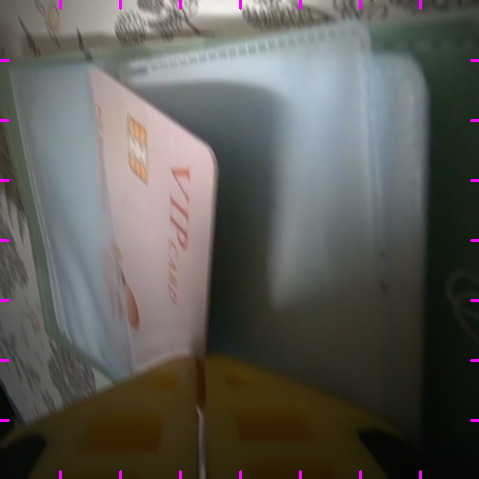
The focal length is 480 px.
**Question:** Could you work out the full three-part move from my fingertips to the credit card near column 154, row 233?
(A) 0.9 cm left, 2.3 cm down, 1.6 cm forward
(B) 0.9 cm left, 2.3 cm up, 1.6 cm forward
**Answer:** B

